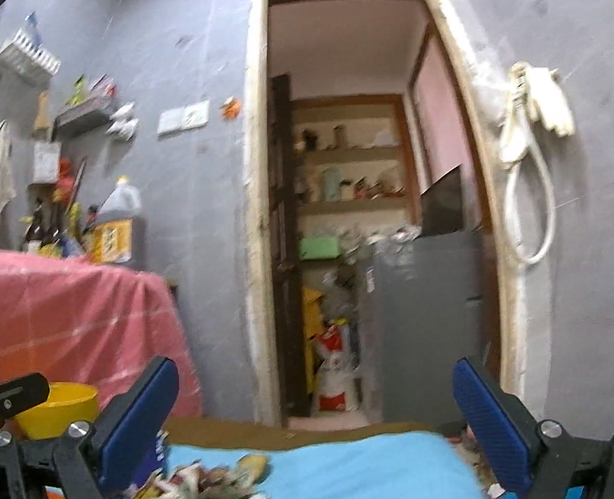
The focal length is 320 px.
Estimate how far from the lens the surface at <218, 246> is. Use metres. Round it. Approximately 0.84 metres
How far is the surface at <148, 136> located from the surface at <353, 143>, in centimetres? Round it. Approximately 162 centimetres
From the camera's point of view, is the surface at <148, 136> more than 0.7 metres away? Yes
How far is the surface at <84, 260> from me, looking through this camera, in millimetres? Approximately 634 millimetres
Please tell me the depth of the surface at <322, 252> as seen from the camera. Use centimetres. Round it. Approximately 196 centimetres
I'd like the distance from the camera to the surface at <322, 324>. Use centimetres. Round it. Approximately 177 centimetres
